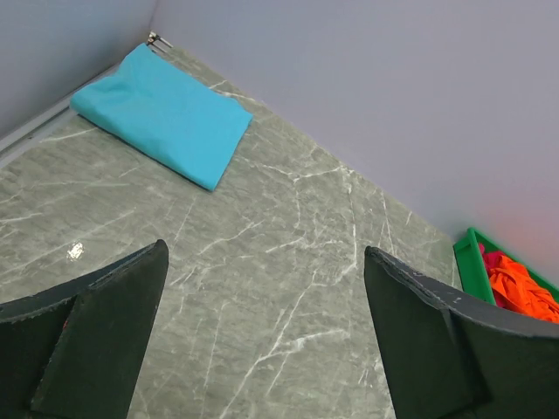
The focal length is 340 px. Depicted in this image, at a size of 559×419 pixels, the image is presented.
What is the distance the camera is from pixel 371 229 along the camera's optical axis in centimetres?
67.1

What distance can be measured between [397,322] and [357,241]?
527 millimetres

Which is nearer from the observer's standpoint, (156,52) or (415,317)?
(415,317)

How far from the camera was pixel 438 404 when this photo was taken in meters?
0.080

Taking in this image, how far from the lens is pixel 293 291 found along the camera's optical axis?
475 mm

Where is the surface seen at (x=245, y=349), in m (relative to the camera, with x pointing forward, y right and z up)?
(0.390, -0.037, -0.158)

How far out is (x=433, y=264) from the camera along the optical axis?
0.728 m

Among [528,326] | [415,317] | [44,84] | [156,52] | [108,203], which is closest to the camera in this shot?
[528,326]

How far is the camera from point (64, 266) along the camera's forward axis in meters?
0.335

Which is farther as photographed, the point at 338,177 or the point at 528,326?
the point at 338,177

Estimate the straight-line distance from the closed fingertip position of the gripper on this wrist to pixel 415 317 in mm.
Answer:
72

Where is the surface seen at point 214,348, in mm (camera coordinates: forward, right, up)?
(371, -69, -149)

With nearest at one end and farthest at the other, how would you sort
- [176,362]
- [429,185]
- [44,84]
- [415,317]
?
[415,317] < [176,362] < [44,84] < [429,185]

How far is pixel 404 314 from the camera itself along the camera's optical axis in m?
0.101

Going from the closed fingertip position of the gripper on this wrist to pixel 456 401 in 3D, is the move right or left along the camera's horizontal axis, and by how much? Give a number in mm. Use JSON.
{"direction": "right", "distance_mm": 44}

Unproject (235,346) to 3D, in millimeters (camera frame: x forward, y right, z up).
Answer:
(385, -48, -153)

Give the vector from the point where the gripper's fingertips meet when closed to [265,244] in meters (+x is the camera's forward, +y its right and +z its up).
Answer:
(0.347, -0.013, -0.030)

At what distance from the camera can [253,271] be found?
457 millimetres

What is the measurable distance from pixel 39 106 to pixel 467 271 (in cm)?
82.9

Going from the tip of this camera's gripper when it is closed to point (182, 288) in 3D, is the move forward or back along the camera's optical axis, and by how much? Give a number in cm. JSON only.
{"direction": "forward", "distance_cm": 24.1}

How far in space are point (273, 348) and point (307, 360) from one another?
0.049 metres

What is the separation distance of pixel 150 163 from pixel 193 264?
0.513 ft

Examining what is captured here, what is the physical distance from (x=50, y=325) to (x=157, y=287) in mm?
64

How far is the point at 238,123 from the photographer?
0.593 metres

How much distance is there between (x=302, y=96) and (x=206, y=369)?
1.748 feet

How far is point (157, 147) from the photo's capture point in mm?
461
